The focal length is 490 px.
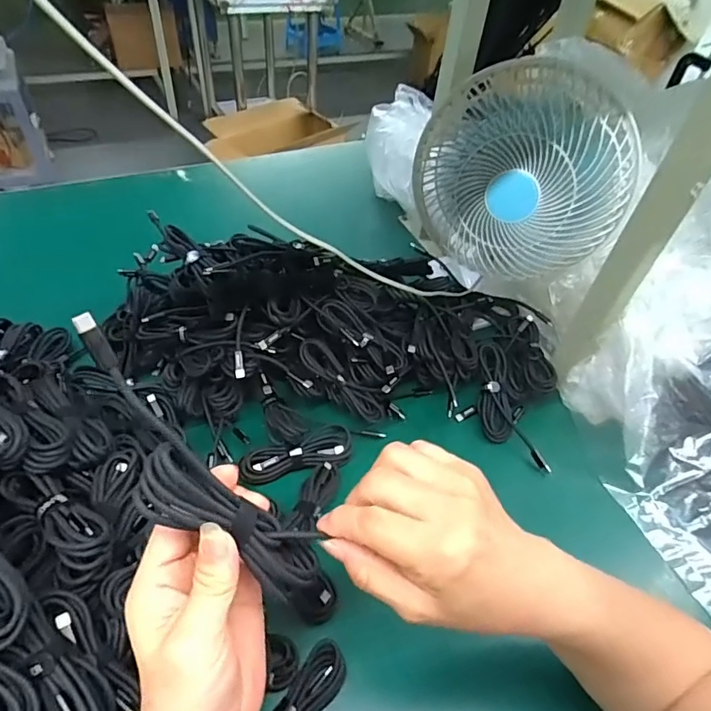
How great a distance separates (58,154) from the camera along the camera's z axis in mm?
2297

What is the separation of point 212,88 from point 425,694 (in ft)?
9.193

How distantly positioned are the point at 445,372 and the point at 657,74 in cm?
234.6

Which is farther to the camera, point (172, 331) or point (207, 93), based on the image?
point (207, 93)

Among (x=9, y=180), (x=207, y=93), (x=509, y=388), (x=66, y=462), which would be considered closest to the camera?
(x=66, y=462)

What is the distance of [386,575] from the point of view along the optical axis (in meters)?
0.244

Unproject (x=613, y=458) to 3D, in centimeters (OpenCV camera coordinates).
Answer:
(26.6, 10.6, 50.3)

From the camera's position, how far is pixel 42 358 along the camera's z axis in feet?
1.814

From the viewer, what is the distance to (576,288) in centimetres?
53.5

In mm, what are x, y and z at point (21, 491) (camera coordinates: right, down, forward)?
(-254, 103, 371)

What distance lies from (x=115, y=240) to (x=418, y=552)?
0.716m

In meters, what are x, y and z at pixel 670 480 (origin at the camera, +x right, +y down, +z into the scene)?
(0.320, 0.126, 0.496)

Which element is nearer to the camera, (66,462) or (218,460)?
(66,462)

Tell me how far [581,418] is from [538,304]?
0.149 metres

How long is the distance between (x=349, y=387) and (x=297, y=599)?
20.7 cm

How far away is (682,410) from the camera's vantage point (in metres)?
0.495

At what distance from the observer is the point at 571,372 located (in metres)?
0.571

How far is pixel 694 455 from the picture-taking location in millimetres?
493

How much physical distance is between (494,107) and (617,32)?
7.529 ft

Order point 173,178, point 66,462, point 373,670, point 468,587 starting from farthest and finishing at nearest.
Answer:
point 173,178
point 373,670
point 66,462
point 468,587

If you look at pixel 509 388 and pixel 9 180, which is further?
pixel 9 180

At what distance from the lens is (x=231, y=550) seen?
0.776 feet

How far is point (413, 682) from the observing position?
0.459 meters
